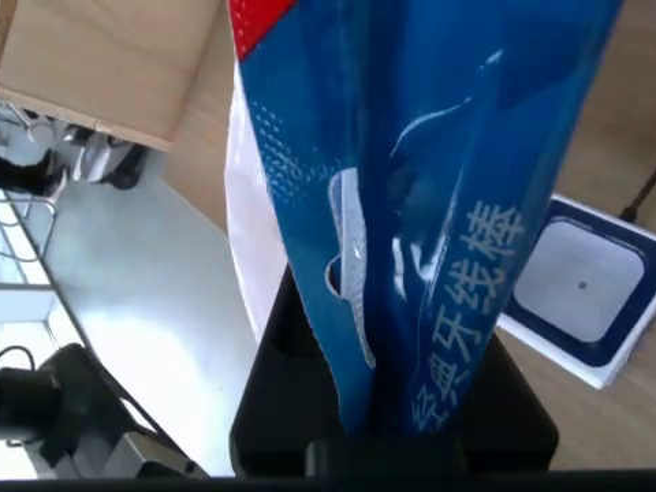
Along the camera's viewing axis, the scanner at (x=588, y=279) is 11.3 inches out.
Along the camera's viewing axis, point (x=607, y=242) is 11.2 inches out.
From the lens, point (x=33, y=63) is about 22.4 inches away.
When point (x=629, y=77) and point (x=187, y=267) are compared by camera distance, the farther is point (x=187, y=267).
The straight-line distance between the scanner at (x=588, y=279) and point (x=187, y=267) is 71.2 inches.
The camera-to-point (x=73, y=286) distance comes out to 100.5 inches.
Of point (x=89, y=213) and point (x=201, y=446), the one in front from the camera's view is point (x=201, y=446).
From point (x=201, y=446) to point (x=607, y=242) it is 68.8 inches.
